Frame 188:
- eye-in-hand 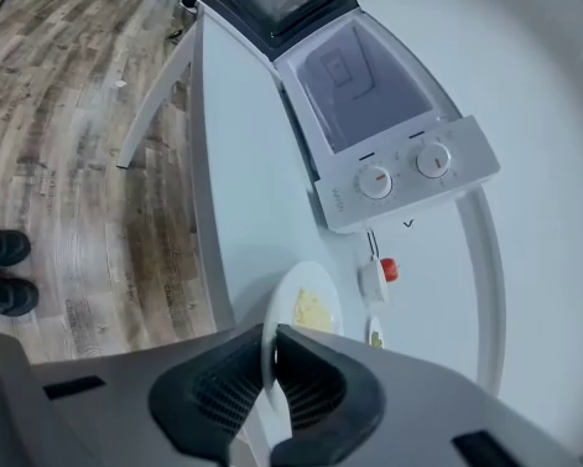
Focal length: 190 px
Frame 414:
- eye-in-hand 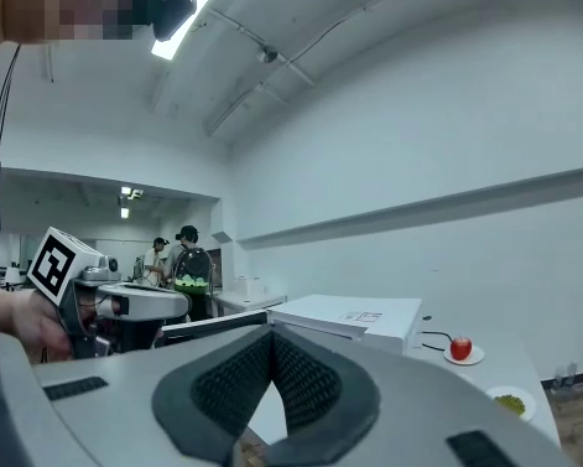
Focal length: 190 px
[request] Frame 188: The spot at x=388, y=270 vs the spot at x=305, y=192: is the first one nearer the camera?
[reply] no
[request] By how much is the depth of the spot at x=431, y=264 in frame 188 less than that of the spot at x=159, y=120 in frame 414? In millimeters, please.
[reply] 1083
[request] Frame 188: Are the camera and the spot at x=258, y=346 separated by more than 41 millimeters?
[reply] yes
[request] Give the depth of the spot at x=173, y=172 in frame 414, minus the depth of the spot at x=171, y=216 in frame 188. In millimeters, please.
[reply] 1387
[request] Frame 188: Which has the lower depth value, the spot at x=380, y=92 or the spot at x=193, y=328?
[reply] spot at x=380, y=92
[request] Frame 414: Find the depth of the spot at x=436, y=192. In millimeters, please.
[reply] 1144
